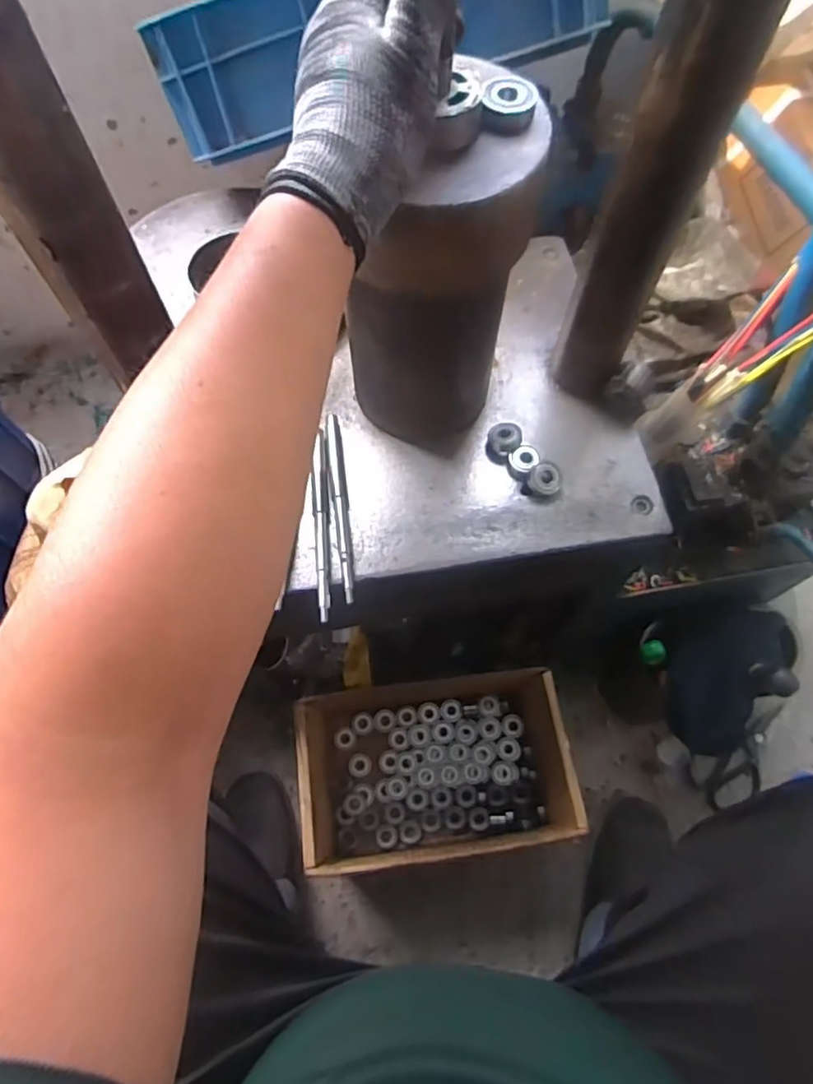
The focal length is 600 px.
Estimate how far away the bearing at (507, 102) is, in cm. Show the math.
Edges: (510, 76), (510, 135)
Physical span ≈ 3.7 cm
Span in the image = 135 - 76 = 59 px
Distance from the camera = focal length × physical span / span in the image = 600 × 3.7 / 59 = 37.6 cm
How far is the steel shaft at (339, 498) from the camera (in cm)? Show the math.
Edges: (331, 415), (351, 604)
Physical span ≈ 17.2 cm
Span in the image = √((351 - 331)² + (604 - 415)²) = 190 px
Distance from the camera = focal length × physical span / span in the image = 600 × 17.2 / 190 = 54.3 cm
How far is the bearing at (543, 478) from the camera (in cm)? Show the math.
Edges: (543, 461), (543, 499)
Physical span ≈ 3.4 cm
Span in the image = 499 - 461 = 38 px
Distance from the camera = focal length × physical span / span in the image = 600 × 3.4 / 38 = 53.7 cm
